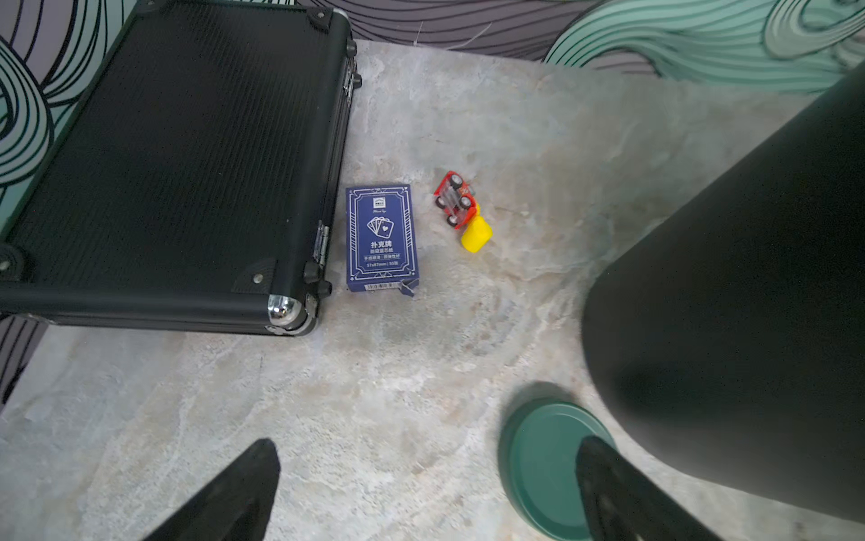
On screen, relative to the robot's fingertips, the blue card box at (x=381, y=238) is higher.
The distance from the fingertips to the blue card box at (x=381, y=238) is 18.9 centimeters.
